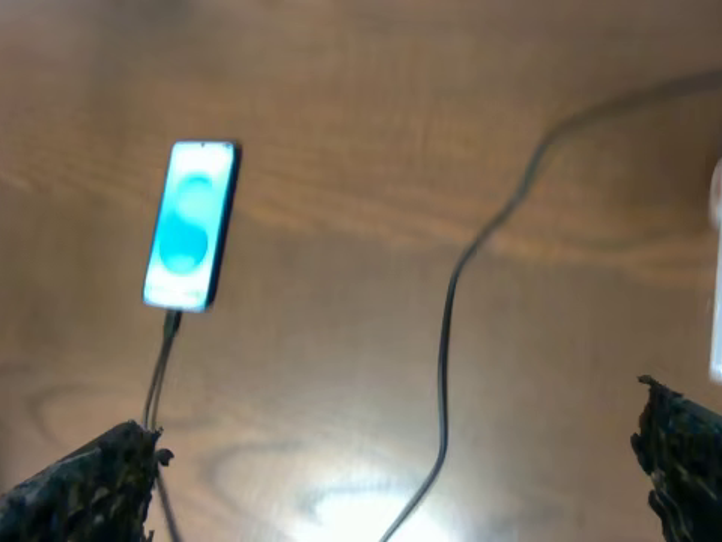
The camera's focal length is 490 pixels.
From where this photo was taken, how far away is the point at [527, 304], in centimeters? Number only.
37.1
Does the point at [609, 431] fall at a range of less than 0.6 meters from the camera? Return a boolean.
True
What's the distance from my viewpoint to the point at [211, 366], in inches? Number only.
17.4
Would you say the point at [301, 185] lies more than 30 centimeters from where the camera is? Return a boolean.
True
